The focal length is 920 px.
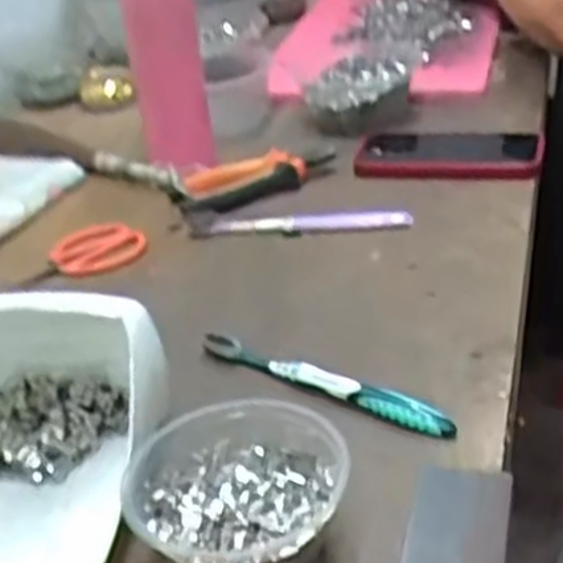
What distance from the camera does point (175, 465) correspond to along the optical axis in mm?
469

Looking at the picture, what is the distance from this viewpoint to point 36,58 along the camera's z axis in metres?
1.100

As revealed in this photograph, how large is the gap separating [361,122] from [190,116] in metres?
0.178

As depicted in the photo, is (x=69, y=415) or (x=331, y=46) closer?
(x=69, y=415)

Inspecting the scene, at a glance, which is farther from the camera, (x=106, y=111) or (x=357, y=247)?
(x=106, y=111)

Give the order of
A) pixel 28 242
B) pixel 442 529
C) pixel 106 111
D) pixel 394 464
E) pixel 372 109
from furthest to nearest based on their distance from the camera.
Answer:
pixel 106 111, pixel 372 109, pixel 28 242, pixel 394 464, pixel 442 529

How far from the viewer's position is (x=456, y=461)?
49.3 centimetres

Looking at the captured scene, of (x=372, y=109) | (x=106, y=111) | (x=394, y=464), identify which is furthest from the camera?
(x=106, y=111)

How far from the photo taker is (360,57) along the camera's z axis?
38.53 inches

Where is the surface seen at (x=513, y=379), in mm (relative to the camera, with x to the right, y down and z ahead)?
(144, 61, 560)

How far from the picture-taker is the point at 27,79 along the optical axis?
1.095 m

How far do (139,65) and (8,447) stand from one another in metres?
0.412

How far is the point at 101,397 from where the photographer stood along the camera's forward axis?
1.816 ft

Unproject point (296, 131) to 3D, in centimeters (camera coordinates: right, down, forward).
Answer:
(1.6, -15.3, 94.7)

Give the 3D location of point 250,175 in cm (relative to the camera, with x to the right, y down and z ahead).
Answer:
(-2.7, -9.3, 81.5)

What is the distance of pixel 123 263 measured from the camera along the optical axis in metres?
0.745

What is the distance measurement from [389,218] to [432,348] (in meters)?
0.180

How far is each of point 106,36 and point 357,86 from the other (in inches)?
14.66

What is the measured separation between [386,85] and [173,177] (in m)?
0.247

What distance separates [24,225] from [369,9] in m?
0.615

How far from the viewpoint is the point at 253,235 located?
753 millimetres

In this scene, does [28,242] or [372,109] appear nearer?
[28,242]

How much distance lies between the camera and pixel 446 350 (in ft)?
1.898
